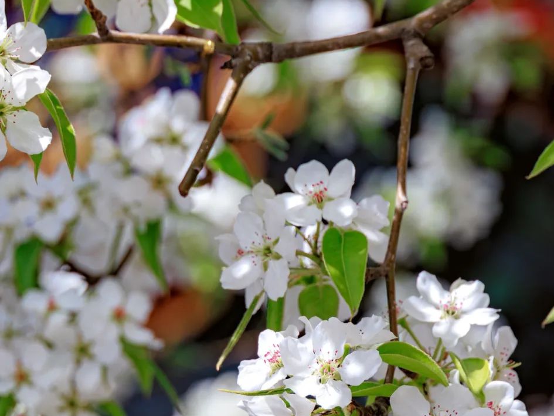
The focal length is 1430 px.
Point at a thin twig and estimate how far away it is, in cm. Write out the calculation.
Pixel: (403, 163)
Opposite edges: (386, 379), (414, 34)
Apparent span = sqrt((414 - 386)^2 + (379 - 34)^2) = 346 px
Actual span ≈ 10.2 cm
Distance from the camera = focal length * actual span / apparent span = 1430 * 10.2 / 346 = 42.2 cm
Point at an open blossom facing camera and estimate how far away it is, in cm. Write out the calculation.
Pixel: (450, 307)
Opposite edges: (405, 300), (498, 318)
Apparent span = sqrt((498 - 405)^2 + (318 - 300)^2) = 95 px
Actual span ≈ 2.7 cm
Distance from the camera = focal length * actual span / apparent span = 1430 * 2.7 / 95 = 40.6 cm
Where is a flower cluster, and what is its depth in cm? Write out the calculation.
Pixel: (295, 230)
Opposite edges: (221, 276), (379, 196)
Apparent span = sqrt((379 - 221)^2 + (276 - 196)^2) = 177 px
Actual span ≈ 5.1 cm
Distance from the camera = focal length * actual span / apparent span = 1430 * 5.1 / 177 = 41.2 cm
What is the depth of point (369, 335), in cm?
37.7
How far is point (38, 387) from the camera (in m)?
0.506
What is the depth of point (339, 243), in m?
0.399
